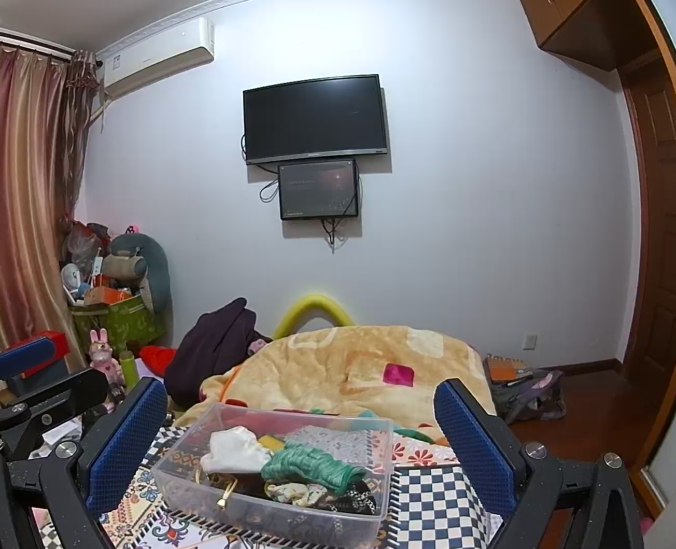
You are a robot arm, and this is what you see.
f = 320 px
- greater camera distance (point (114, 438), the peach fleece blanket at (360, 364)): The peach fleece blanket at (360, 364)
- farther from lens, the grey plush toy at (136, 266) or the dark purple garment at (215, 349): The grey plush toy
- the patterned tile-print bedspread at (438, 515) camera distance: 0.28 m
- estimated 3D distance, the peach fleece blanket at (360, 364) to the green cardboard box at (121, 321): 1.32 m
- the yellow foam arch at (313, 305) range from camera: 1.71 m
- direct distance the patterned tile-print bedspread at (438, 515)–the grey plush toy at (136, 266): 1.86 m
